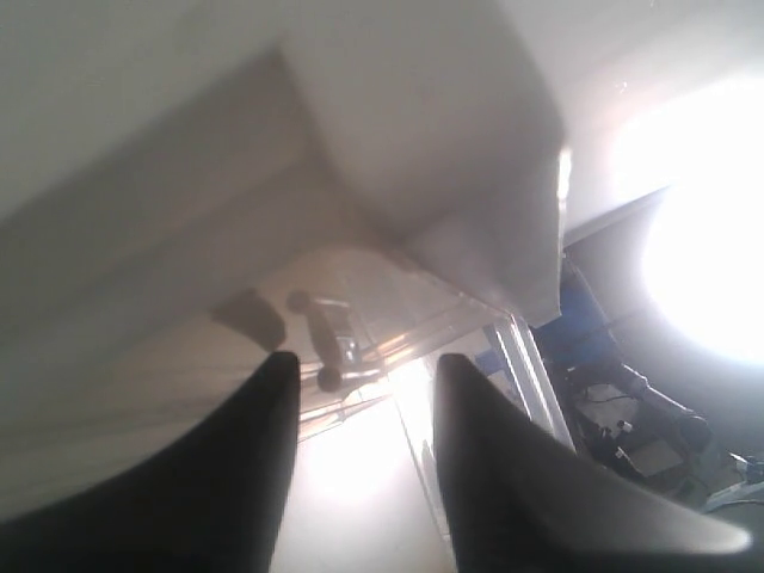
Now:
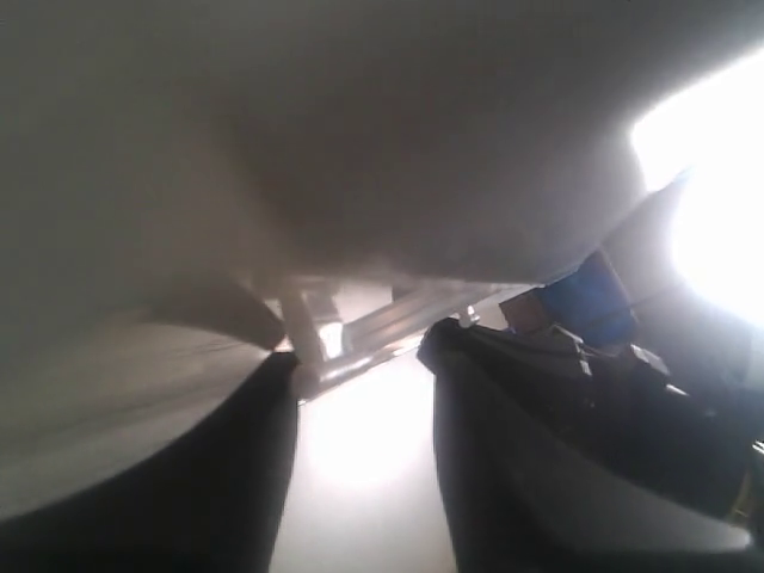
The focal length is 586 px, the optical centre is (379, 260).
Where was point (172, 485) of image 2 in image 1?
on the gripper
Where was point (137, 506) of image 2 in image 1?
on the gripper
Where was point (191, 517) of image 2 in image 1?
on the gripper
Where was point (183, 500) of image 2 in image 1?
on the gripper
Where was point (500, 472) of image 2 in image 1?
on the gripper
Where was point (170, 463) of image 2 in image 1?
on the gripper
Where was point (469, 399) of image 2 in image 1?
on the gripper
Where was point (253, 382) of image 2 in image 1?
on the gripper
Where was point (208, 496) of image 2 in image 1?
on the gripper
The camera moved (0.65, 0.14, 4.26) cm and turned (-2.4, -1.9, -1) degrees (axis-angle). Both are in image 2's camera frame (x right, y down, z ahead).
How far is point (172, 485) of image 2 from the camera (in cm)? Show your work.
Same point in image 1: it moves with the camera, so can't triangulate
Depth by eye ≈ 6.7 cm
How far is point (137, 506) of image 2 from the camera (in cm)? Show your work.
Same point in image 1: it moves with the camera, so can't triangulate
Depth by eye ≈ 6.1 cm
